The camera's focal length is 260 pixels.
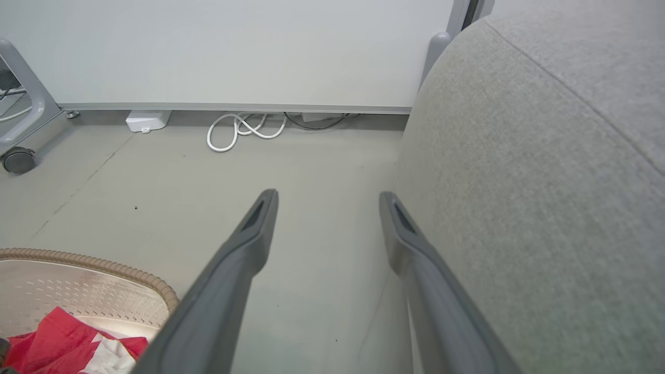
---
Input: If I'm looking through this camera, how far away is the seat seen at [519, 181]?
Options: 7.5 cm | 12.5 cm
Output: 12.5 cm
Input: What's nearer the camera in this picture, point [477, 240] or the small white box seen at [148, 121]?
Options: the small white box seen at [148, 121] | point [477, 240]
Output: point [477, 240]
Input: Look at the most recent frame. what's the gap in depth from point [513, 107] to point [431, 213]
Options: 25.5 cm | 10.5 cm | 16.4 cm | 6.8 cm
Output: 6.8 cm
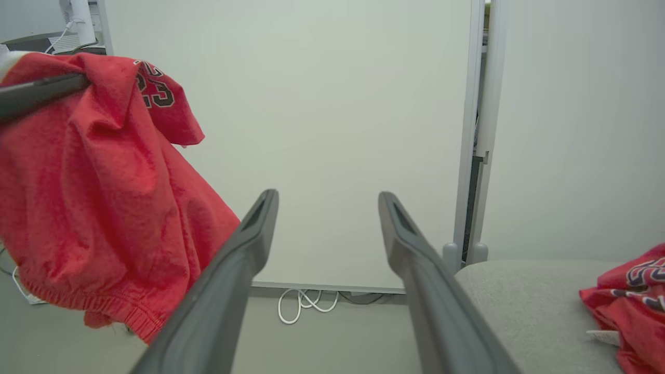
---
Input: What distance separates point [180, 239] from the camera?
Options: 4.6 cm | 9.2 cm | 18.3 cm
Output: 18.3 cm
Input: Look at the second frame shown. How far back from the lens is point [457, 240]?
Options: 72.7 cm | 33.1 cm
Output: 72.7 cm
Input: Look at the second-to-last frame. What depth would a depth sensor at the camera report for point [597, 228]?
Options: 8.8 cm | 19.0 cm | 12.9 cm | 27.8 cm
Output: 8.8 cm
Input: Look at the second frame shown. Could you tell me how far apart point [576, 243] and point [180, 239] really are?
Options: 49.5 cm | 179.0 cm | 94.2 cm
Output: 94.2 cm
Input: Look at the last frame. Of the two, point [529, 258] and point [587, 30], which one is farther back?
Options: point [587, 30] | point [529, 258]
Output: point [529, 258]
